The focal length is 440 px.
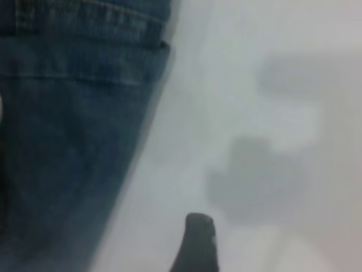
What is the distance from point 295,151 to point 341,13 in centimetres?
8.9

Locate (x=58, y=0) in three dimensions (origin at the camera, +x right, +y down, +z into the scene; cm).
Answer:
(-7.4, -8.2, 26.4)

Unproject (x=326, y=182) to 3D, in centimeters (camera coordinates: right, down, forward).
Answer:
(9.0, 2.9, 28.0)

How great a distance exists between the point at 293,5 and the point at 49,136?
17.1cm

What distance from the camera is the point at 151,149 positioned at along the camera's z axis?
0.29 meters

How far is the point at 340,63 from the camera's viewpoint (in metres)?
0.28

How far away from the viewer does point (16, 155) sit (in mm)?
265

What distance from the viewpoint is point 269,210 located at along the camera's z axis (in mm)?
285

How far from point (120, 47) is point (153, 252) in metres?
0.14

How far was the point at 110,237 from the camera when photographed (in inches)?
11.76

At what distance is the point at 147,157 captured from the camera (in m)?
0.29

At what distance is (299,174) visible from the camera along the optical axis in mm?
282

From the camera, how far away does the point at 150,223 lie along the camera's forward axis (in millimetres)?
294

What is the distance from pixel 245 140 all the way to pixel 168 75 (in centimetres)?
6.5

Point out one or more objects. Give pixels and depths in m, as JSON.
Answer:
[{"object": "pants", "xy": [78, 108], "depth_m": 0.268}]
